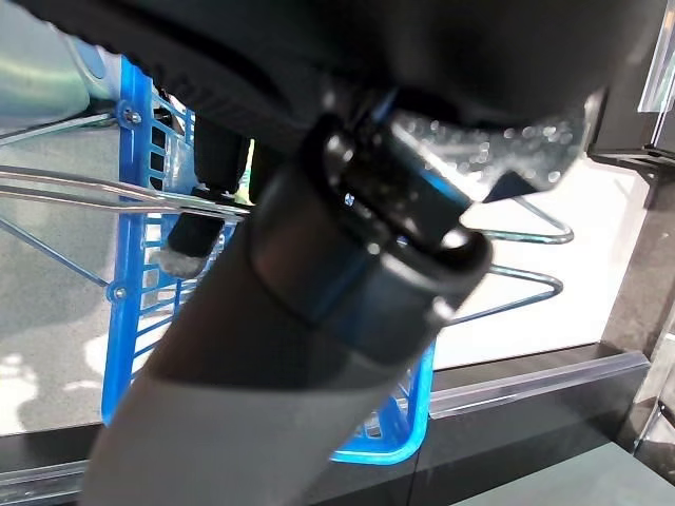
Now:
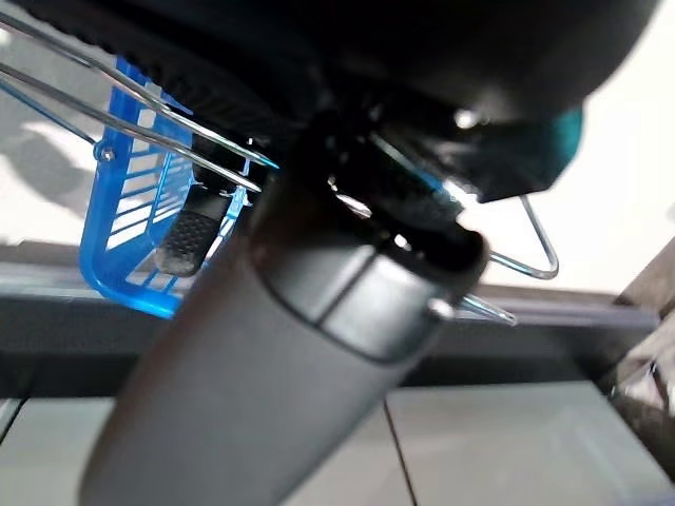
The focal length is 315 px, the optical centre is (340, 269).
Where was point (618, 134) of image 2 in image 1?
[542, 205]
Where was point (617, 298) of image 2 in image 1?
[600, 347]
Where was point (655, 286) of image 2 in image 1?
[628, 326]
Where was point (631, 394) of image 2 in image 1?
[654, 443]
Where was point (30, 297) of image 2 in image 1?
out of view
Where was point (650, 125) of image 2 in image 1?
[565, 192]
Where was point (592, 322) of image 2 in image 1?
[588, 379]
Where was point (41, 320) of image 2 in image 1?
out of view
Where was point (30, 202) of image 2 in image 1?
out of view
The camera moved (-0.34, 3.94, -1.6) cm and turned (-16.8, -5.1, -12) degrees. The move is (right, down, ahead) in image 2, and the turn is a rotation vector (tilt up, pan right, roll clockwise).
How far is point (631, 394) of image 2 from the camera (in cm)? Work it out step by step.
Same point in image 1: (654, 443)
Lens distortion: too large to triangulate
Depth by eye ≈ 111.6 cm
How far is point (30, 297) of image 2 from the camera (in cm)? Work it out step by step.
Same point in image 1: out of view, so can't triangulate
Depth by eye ≈ 49.8 cm
